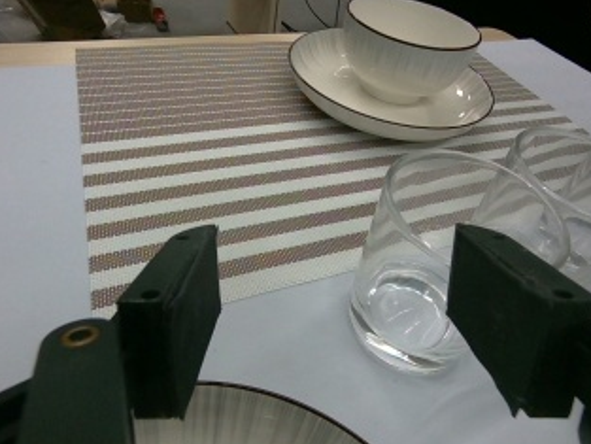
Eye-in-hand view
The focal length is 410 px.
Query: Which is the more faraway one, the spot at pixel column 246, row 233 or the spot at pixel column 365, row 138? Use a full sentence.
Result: Given the spot at pixel column 246, row 233 and the spot at pixel column 365, row 138, the farther one from the lens is the spot at pixel column 365, row 138.
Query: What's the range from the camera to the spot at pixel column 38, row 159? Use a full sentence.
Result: The z-distance from the camera to the spot at pixel column 38, row 159 is 26.5 cm.
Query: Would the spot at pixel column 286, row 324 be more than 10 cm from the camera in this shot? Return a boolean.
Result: true
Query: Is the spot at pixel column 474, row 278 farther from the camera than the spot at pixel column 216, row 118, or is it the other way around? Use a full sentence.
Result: Between the spot at pixel column 474, row 278 and the spot at pixel column 216, row 118, the object deeper in the scene is the spot at pixel column 216, row 118.
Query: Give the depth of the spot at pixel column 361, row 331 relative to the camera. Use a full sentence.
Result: The camera is separated from the spot at pixel column 361, row 331 by 20.0 cm.
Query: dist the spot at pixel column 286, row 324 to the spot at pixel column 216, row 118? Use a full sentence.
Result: The vector from the spot at pixel column 286, row 324 to the spot at pixel column 216, row 118 has a length of 18.8 cm.
